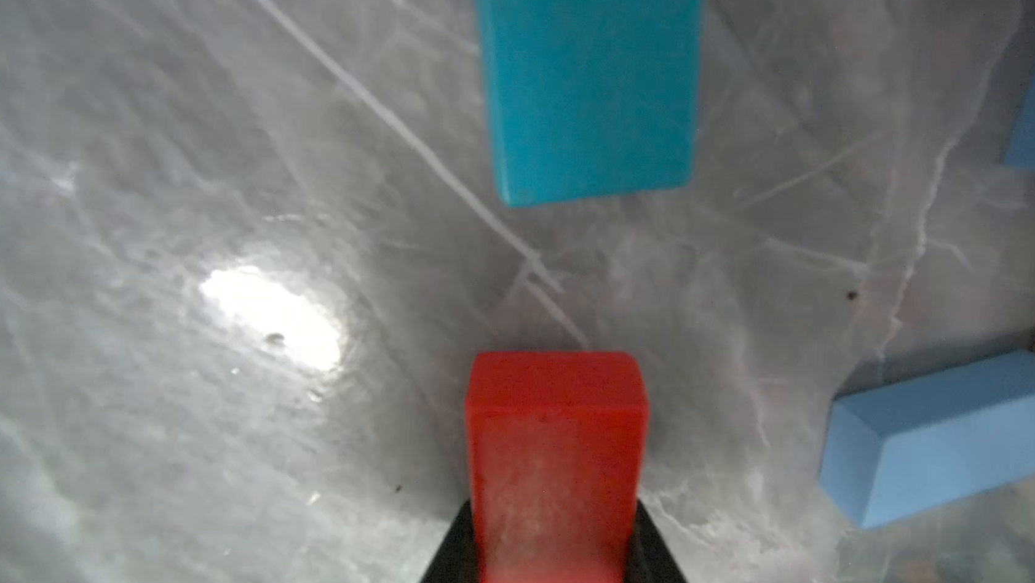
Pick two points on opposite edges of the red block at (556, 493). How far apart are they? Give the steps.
Real size ≈ 2.9 cm
Endpoints: (471, 493), (636, 493)
Size in the image = 636 - 471 = 165 px
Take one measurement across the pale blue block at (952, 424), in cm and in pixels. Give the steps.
Real size ≈ 3.1 cm
Endpoints: (938, 372), (971, 494)
Size in the image = √((971 - 938)² + (494 - 372)²) = 126 px
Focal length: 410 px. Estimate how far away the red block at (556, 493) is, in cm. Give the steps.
Depth = focal length × real size / size in the image = 410 × 2.9 / 165 = 7.2 cm
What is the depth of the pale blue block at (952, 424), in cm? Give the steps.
Depth = focal length × real size / size in the image = 410 × 3.1 / 126 = 10.1 cm
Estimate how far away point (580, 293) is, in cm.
8.1
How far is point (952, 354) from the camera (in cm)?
11.0
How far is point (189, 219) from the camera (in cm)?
6.4
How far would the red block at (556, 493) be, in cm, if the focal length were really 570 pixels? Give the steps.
Depth = focal length × real size / size in the image = 570 × 2.9 / 165 = 10.0 cm
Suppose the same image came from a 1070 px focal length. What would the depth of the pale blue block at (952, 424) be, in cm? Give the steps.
Depth = focal length × real size / size in the image = 1070 × 3.1 / 126 = 26.3 cm
